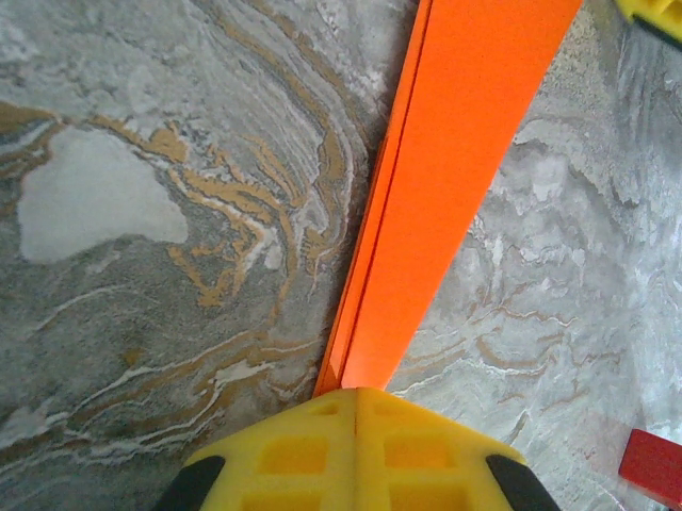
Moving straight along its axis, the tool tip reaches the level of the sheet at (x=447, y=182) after 3.3 centimetres.
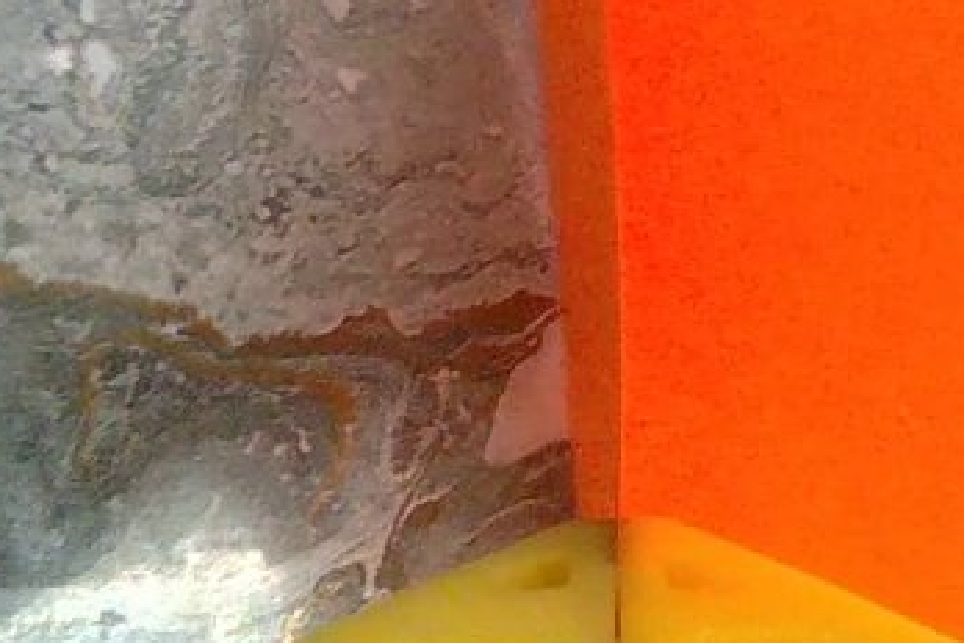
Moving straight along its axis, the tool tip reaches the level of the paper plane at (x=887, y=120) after 1.0 centimetres.
